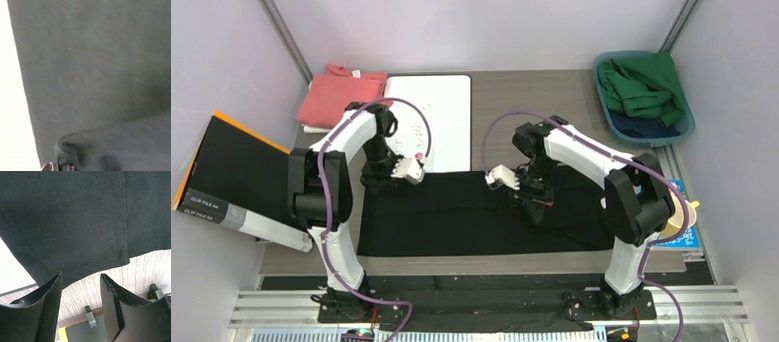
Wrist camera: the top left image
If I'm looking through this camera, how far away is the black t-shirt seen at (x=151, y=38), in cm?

Roughly 17.3 centimetres

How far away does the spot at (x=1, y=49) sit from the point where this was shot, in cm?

Roughly 21.9 centimetres

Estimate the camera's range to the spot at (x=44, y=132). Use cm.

Roughly 22.7 centimetres

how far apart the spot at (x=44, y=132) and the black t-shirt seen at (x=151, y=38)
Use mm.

Roughly 98 millimetres

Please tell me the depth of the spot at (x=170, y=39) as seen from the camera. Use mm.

Roughly 170 millimetres

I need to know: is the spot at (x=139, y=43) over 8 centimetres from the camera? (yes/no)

Yes

